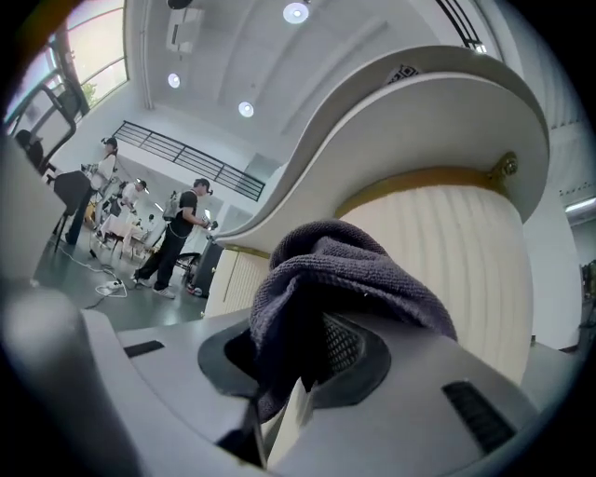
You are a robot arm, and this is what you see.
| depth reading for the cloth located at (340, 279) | 7.6 centimetres |
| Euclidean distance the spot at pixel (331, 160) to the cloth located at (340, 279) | 9.7 centimetres |
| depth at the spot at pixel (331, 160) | 11.2 centimetres |
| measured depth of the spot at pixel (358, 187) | 13.2 centimetres |
